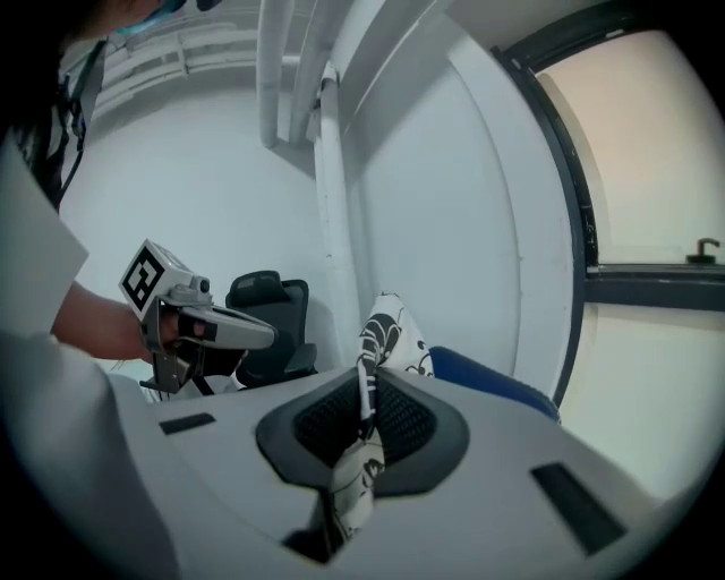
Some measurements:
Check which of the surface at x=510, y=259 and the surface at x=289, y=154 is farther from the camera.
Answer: The surface at x=289, y=154
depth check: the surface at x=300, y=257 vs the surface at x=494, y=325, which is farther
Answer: The surface at x=300, y=257
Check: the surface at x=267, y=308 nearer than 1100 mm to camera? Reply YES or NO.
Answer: YES
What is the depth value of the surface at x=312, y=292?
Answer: ~1013 mm
